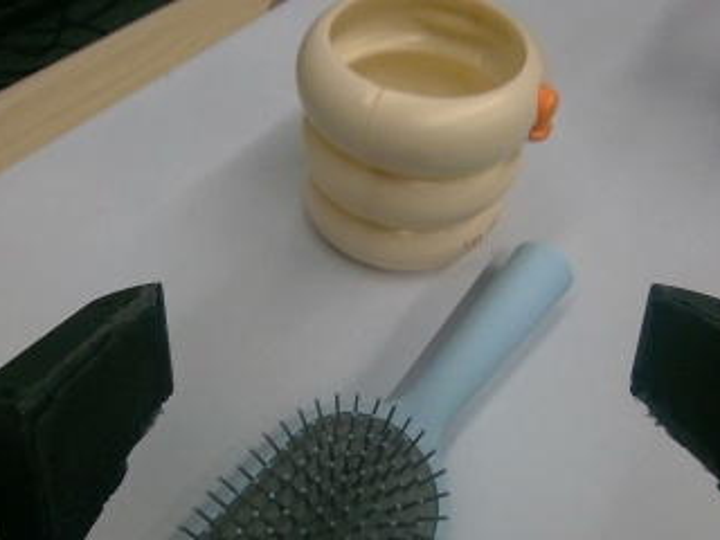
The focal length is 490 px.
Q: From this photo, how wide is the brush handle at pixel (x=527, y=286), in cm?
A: 2.5cm
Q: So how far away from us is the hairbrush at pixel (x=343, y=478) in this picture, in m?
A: 0.167m
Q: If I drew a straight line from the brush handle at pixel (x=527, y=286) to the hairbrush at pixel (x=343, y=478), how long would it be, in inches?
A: 4.5in
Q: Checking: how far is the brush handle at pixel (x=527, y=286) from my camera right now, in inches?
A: 8.6in
